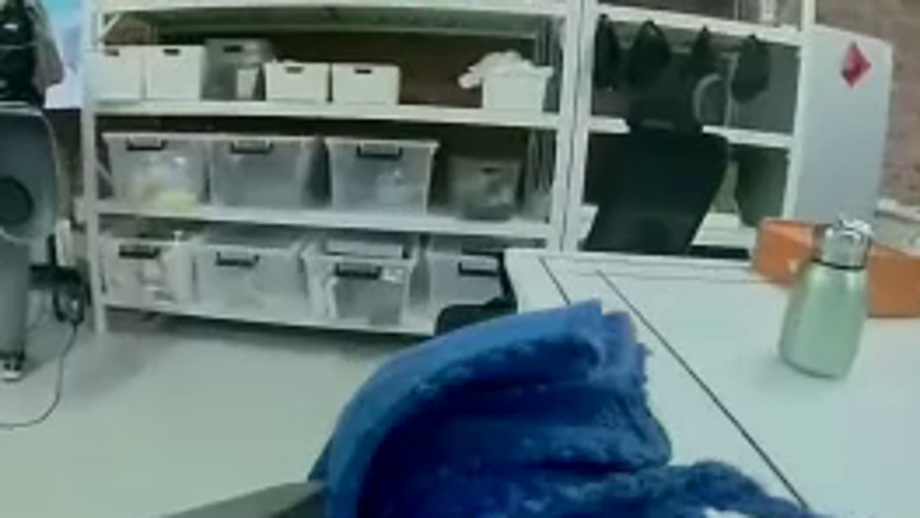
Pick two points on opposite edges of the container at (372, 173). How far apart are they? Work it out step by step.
Physical size: about 37.9 cm
Edge pixels: (329, 173), (427, 177)
Size in the image = sqrt((427 - 329)^2 + (177 - 173)^2) = 98 px
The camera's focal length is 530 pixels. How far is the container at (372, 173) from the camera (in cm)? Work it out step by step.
Distance = focal length * physical size / size in the image = 530 * 37.9 / 98 = 205.0 cm
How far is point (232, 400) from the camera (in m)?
1.771
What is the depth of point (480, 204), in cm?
201.7
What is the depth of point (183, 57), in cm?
197.3
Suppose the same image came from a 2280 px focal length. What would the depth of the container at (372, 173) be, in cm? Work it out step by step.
Distance = focal length * physical size / size in the image = 2280 * 37.9 / 98 = 881.8 cm
